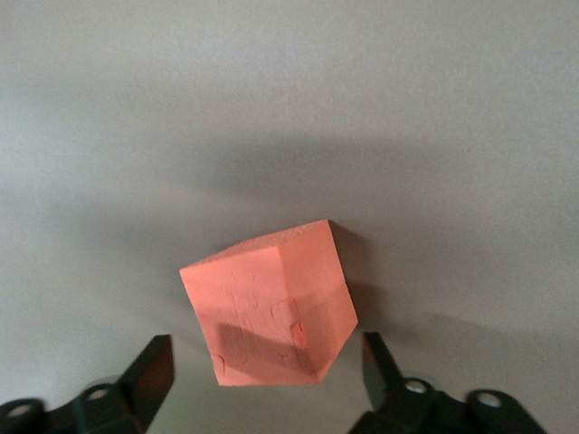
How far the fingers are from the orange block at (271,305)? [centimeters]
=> 3.6 centimeters
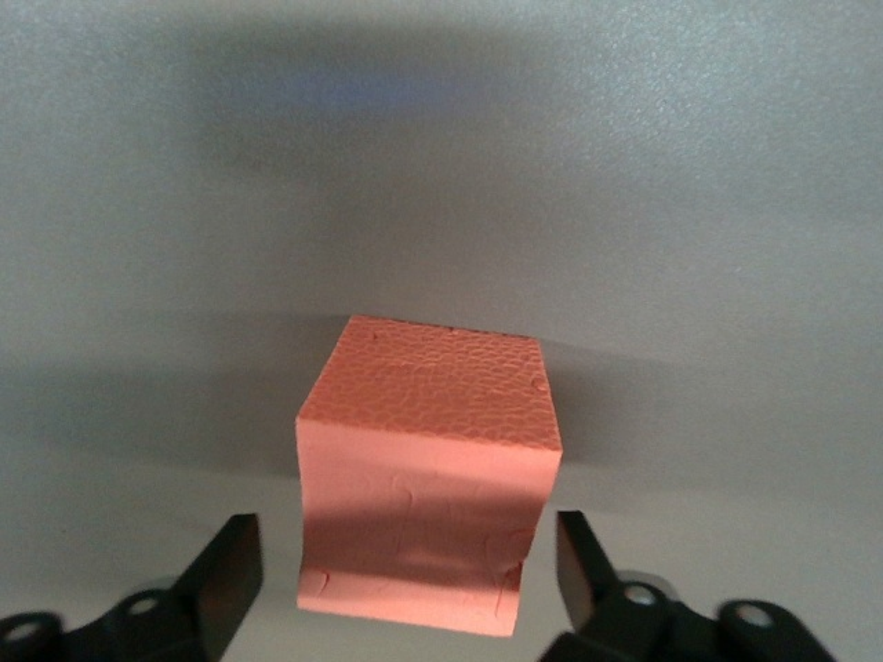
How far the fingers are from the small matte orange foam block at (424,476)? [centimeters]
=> 4.7 centimeters
